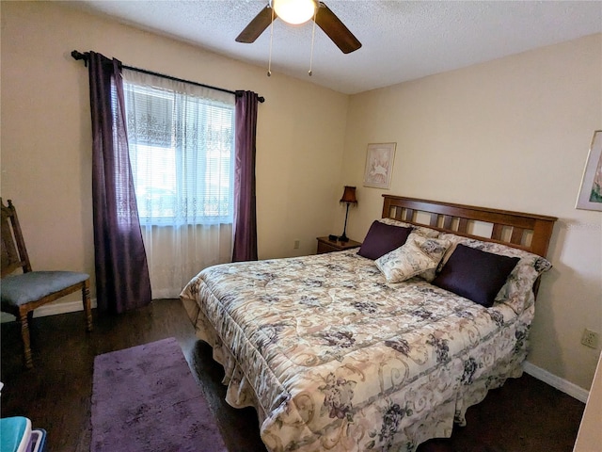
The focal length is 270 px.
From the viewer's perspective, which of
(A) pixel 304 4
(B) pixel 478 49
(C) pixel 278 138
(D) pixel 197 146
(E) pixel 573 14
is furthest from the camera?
(C) pixel 278 138

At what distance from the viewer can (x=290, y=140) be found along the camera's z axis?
335 centimetres

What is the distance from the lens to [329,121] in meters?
3.63

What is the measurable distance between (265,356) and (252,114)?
97.2 inches

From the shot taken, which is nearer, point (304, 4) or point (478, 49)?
point (304, 4)

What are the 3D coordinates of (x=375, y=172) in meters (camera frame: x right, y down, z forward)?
(0.92, -0.65, 3.34)

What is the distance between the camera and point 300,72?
307 centimetres

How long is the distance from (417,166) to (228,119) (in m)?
2.07

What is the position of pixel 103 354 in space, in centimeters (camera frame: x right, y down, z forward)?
(-141, 92, 194)

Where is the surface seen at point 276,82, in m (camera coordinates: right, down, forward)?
(-0.29, -1.64, 3.12)

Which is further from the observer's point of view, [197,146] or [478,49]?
[197,146]

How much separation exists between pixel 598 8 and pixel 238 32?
2.39 m

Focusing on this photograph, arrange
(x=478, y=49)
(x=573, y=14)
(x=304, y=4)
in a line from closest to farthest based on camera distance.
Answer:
(x=304, y=4) → (x=573, y=14) → (x=478, y=49)

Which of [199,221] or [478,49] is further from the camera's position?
[199,221]

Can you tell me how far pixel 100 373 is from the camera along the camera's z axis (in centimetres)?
176

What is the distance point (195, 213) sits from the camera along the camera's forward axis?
2.85m

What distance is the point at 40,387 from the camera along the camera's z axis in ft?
5.34

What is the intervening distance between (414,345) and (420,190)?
1.97 meters

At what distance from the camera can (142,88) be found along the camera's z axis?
2426 mm

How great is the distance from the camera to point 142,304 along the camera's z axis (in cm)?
260

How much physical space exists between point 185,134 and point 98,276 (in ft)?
4.94

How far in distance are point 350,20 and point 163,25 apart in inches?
60.3

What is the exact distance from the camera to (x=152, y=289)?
2.83 meters
